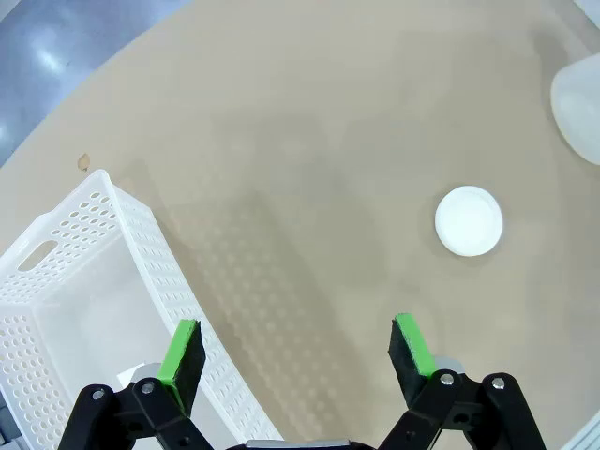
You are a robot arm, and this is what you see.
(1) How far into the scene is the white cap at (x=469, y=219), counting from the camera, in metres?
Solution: 0.238m
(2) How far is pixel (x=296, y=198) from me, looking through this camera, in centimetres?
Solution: 26.1cm
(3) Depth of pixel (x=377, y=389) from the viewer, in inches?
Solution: 9.3in
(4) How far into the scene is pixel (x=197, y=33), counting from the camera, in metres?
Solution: 0.292m
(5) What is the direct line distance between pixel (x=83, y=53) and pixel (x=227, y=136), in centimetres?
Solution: 181.6cm
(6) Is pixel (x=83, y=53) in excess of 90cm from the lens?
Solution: yep
